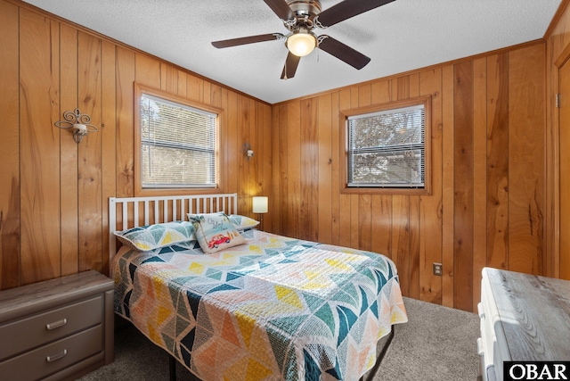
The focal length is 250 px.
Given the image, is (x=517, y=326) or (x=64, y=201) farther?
(x=64, y=201)

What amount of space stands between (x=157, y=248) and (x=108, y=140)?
1.10 m

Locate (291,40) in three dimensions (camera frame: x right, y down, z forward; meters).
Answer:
(0.04, -1.00, 1.68)

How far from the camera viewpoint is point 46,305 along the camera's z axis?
1586 millimetres

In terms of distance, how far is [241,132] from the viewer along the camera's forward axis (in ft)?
12.0

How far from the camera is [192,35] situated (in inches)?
87.8

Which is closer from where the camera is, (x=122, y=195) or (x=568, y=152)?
(x=568, y=152)

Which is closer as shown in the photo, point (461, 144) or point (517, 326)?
point (517, 326)

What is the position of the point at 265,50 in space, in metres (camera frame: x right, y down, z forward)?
(-0.19, -1.39, 2.49)

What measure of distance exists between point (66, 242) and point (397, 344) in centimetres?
286

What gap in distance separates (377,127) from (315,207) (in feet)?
4.51

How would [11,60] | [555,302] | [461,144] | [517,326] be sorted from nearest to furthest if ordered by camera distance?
[517,326] → [555,302] → [11,60] → [461,144]

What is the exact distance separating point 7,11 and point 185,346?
8.62 feet

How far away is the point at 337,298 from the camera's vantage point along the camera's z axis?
1.43 meters

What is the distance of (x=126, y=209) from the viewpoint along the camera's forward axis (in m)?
2.42

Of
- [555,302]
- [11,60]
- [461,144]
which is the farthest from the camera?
[461,144]

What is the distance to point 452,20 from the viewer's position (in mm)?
2039

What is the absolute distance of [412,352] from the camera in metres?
1.99

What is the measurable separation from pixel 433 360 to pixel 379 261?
80 cm

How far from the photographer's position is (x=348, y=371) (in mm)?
1315

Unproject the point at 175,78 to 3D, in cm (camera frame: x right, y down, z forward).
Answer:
(-124, -125, 282)

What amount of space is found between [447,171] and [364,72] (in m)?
1.46

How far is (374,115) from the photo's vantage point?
321 centimetres
